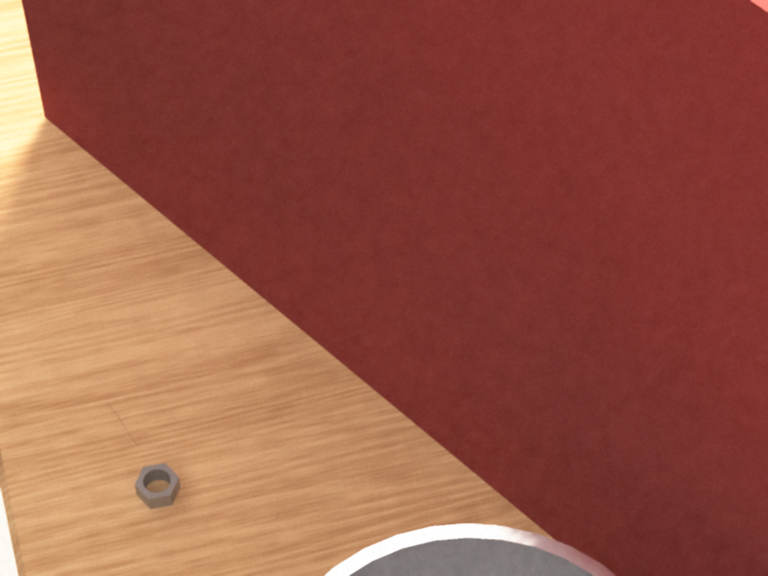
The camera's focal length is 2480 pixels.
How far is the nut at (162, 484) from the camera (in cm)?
60.6
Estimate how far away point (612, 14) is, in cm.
45.1
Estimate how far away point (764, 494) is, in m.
0.517
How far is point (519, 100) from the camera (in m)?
0.493
